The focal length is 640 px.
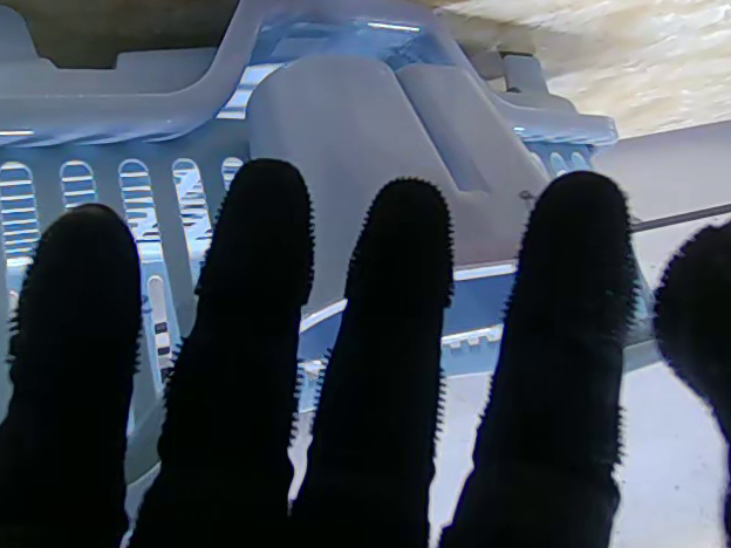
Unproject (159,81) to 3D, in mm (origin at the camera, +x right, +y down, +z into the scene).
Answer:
(-80, -75, 240)

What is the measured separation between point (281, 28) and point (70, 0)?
0.085 m

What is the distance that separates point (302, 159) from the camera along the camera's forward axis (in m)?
0.215

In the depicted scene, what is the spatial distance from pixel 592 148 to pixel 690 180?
0.387m

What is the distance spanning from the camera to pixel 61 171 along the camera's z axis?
219 millimetres

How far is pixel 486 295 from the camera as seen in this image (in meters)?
0.272

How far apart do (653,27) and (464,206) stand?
0.276 metres

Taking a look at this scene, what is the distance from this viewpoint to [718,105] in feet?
2.097

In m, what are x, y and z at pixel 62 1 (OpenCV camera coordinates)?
(-0.121, -0.109, 0.243)

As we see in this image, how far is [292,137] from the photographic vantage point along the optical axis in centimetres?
22.1

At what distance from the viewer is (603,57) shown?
1.436ft

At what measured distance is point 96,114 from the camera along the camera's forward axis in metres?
0.212

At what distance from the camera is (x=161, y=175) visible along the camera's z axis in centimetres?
23.7

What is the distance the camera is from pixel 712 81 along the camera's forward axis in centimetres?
55.2

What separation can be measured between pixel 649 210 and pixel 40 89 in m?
0.631

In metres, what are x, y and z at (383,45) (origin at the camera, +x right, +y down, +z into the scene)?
(0.008, -0.110, 0.302)
